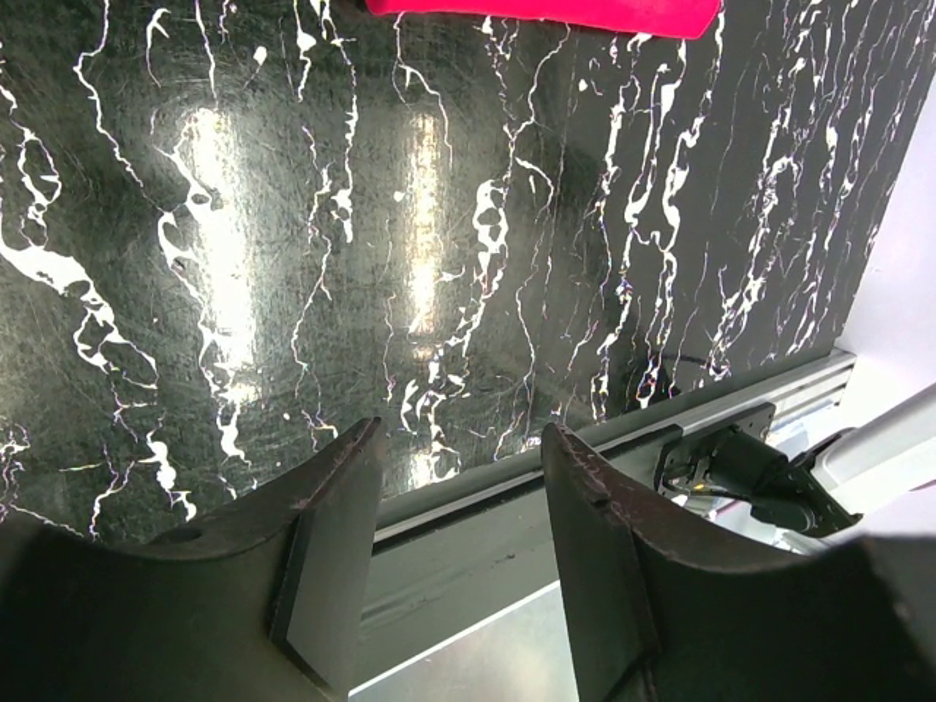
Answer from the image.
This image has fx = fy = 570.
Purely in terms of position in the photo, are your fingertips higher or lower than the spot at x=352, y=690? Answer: Higher
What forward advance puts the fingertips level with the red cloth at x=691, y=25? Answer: 30.4cm
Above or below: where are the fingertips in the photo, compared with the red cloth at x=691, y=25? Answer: Below
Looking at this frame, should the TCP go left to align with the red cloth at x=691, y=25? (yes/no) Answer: No
